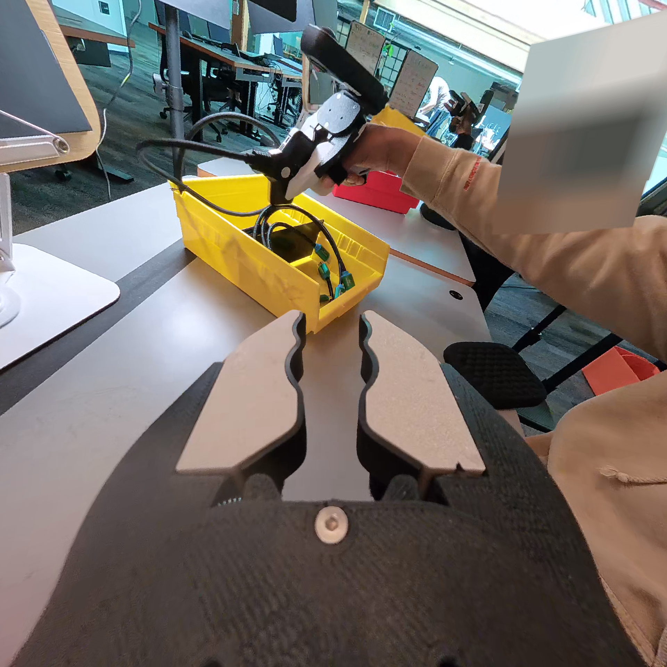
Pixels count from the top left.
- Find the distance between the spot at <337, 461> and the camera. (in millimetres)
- Maybe 296mm.
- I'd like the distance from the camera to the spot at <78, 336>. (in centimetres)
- Around 30.4cm.
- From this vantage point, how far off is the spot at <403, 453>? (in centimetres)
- 6.6cm or so.
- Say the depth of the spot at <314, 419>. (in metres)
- 0.323m from the camera.
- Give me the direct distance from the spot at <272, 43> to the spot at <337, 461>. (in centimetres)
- Best guess: 541.2cm.
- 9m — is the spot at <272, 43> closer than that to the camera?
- yes
